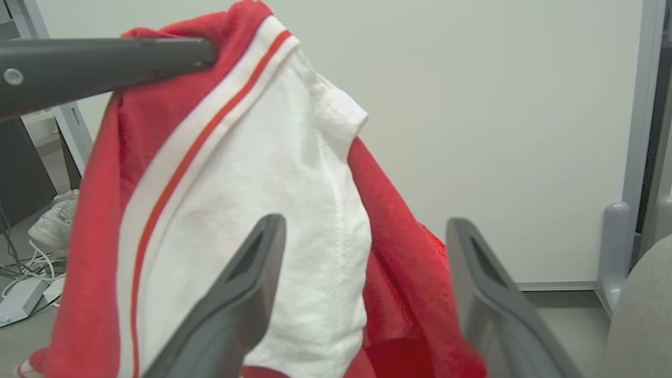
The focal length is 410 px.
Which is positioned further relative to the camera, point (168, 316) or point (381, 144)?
point (381, 144)

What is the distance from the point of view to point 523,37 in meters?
0.565

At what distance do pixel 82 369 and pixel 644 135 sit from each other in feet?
2.349

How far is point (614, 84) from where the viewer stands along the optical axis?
55.8 centimetres

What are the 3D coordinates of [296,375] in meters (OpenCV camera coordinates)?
(-0.015, 0.070, 0.152)

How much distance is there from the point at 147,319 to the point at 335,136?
97mm

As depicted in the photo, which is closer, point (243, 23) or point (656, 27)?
point (243, 23)

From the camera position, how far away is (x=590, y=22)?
0.534 metres

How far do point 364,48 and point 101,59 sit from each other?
1.708ft

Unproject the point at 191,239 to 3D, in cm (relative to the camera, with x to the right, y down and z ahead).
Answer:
(-5.4, 1.9, 15.7)

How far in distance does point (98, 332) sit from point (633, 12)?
2.206ft

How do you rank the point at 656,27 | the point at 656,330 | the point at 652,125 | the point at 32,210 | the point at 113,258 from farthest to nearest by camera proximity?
1. the point at 32,210
2. the point at 652,125
3. the point at 656,27
4. the point at 656,330
5. the point at 113,258

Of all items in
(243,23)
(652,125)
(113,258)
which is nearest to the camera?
(113,258)

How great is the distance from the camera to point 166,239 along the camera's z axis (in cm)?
15.5

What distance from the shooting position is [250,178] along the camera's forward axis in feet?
0.519

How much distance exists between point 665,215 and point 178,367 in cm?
78.5

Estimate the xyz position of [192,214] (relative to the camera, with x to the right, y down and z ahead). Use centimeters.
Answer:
(-5.4, 1.0, 15.8)

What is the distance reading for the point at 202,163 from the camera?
15.5cm

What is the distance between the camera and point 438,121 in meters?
0.643

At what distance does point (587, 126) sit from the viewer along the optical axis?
23.24 inches

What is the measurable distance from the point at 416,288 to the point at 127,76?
5.36 inches

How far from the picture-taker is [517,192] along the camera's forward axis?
2.165 feet

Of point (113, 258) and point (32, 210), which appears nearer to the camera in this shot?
point (113, 258)
